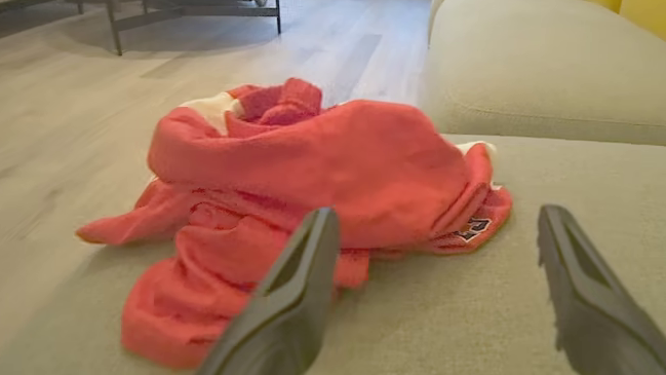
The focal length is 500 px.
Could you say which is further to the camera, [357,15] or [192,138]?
[357,15]

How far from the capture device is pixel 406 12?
9.830 feet

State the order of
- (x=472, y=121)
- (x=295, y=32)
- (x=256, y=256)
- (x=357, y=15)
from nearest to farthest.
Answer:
(x=256, y=256) < (x=472, y=121) < (x=295, y=32) < (x=357, y=15)

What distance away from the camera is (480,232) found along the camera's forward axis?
328 mm

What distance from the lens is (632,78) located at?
2.352 ft

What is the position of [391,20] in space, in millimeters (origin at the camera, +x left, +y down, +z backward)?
(-334, -950, -2820)

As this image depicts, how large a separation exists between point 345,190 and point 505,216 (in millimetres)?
136

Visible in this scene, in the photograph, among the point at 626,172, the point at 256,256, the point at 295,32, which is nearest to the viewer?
the point at 256,256

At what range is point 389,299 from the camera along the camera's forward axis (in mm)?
296

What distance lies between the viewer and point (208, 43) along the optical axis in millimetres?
2258

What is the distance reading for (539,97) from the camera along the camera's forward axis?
0.693 metres

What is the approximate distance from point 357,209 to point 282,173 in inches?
1.72

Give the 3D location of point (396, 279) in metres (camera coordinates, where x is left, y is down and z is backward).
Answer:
(-0.040, 0.057, -0.309)

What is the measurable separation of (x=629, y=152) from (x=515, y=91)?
0.274 m

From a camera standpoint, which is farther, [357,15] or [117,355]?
[357,15]

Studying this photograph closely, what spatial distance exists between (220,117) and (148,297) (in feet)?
0.421

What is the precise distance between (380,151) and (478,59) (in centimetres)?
62.3

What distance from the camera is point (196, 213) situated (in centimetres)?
30.4

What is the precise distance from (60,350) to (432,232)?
214 millimetres

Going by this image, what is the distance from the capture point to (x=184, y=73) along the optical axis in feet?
6.253

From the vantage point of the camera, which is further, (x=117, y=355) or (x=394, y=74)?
(x=394, y=74)

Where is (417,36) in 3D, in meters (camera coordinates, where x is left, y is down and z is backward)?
(-0.425, -0.764, -2.490)

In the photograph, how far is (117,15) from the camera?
2.625 m
